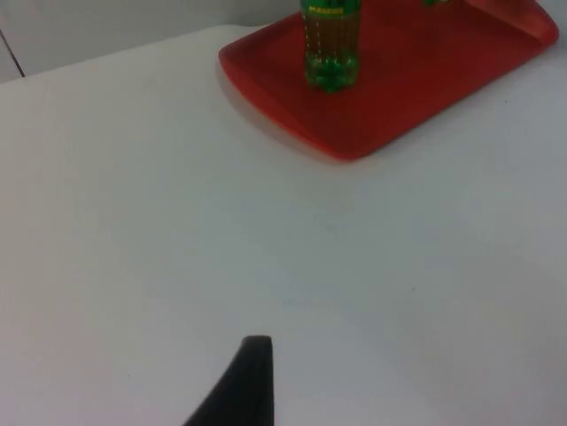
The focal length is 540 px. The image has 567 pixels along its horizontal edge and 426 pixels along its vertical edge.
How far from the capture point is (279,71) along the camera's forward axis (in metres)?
0.67

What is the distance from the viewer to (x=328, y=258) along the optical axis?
0.48 m

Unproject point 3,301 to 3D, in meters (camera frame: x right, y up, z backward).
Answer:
(-0.247, -0.068, -0.477)

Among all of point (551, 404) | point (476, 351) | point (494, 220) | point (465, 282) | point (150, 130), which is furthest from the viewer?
point (150, 130)

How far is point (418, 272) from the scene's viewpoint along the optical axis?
1.531 feet

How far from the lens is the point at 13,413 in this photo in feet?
1.34

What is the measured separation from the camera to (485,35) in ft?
2.25

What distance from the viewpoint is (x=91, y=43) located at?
0.70 metres

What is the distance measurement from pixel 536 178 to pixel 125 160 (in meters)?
0.42

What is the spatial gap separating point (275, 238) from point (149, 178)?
0.520ft

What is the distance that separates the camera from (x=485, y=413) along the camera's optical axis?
38.6 cm

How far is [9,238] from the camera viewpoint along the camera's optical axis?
524 mm

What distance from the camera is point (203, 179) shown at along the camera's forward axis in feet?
1.83

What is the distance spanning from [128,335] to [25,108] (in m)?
0.36

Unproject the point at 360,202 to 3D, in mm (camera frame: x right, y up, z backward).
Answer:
(71, 19, -523)

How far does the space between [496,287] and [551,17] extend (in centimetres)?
40.2

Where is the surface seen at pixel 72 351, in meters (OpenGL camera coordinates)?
(-0.172, -0.104, -0.440)

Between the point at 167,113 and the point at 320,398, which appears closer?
the point at 320,398

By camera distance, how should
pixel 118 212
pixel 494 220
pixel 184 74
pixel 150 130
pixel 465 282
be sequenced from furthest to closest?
pixel 184 74 > pixel 150 130 > pixel 118 212 > pixel 494 220 > pixel 465 282

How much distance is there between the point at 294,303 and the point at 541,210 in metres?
0.24

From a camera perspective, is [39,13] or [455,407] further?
[39,13]

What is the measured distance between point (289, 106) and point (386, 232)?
0.19m

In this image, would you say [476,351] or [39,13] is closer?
[476,351]
